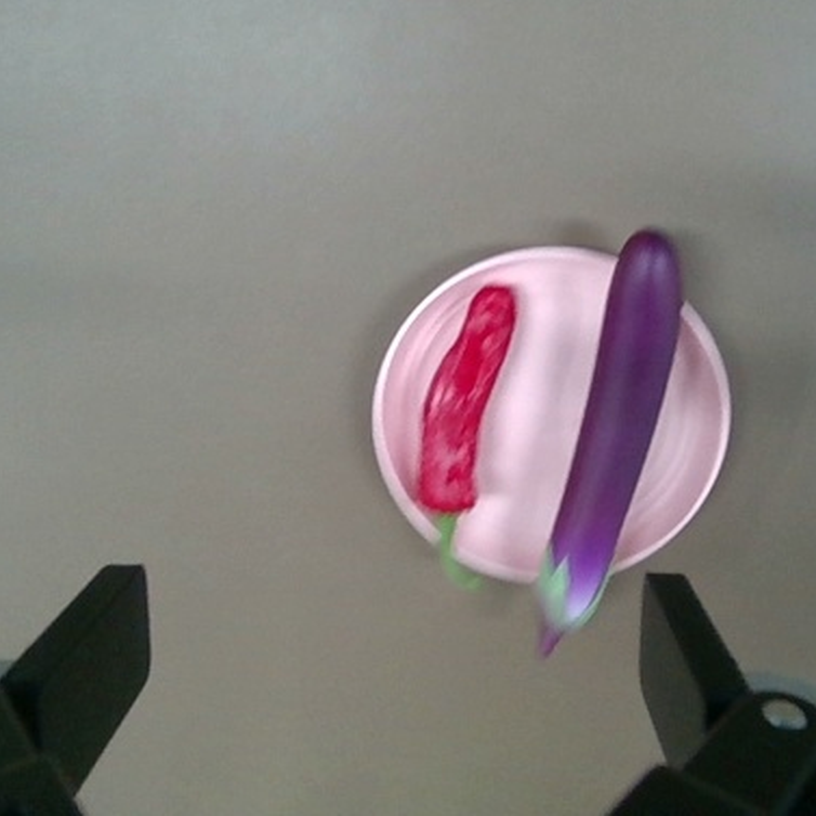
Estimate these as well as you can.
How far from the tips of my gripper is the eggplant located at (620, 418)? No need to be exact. 28 cm
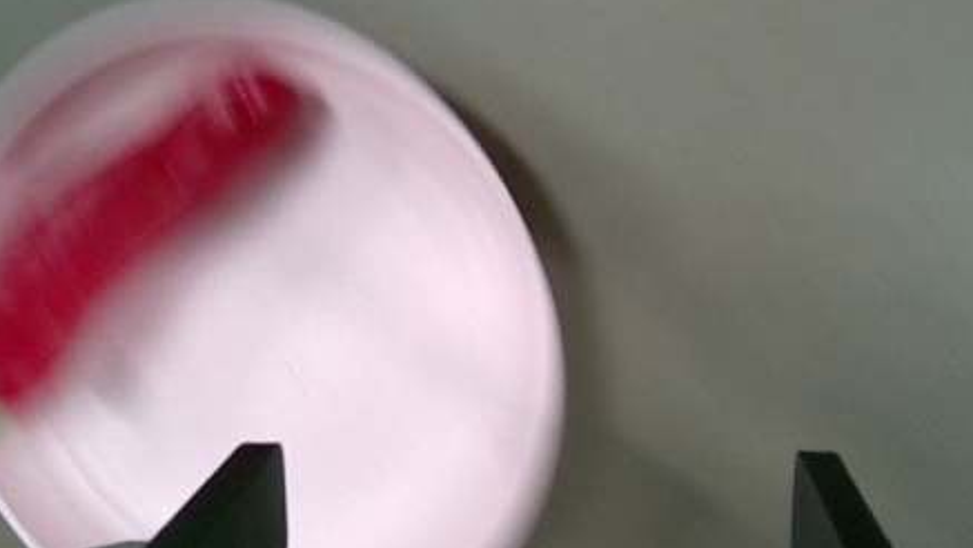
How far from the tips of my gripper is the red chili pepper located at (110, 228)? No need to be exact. 16 cm
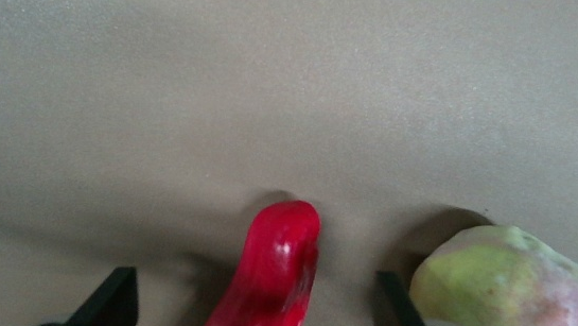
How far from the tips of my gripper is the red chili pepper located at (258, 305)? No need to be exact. 2 cm
